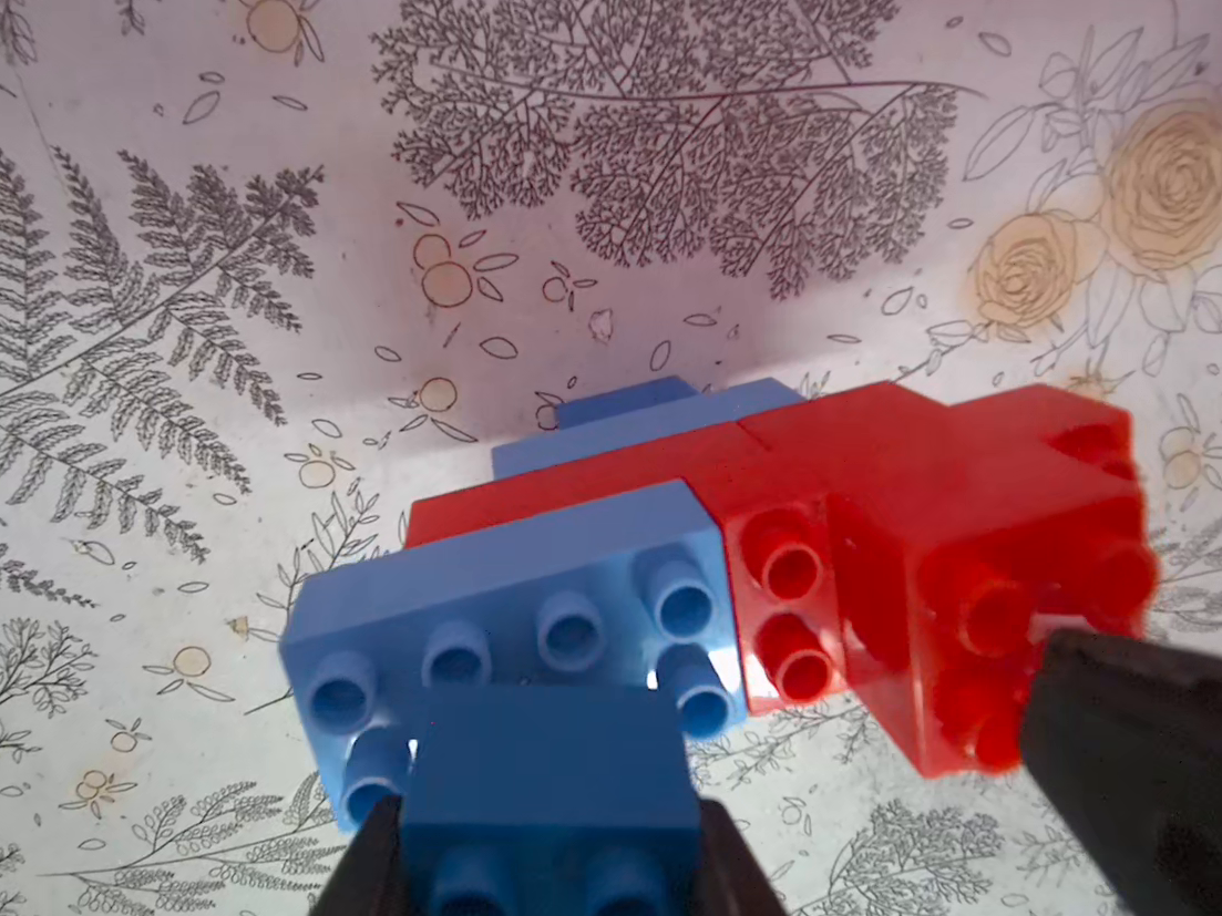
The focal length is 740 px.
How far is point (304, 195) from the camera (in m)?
0.15
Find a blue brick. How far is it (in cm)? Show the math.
Position in the image: (553, 803)
Edge pixels: (403, 860), (696, 863)
Span in pixels = sqrt((696 - 403)^2 + (863 - 860)^2) = 293 px
Real span ≈ 3.0 cm
Depth = focal length * real span / span in pixels = 740 * 3.0 / 293 = 7.6 cm
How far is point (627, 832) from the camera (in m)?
0.08
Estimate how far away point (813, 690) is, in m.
0.11
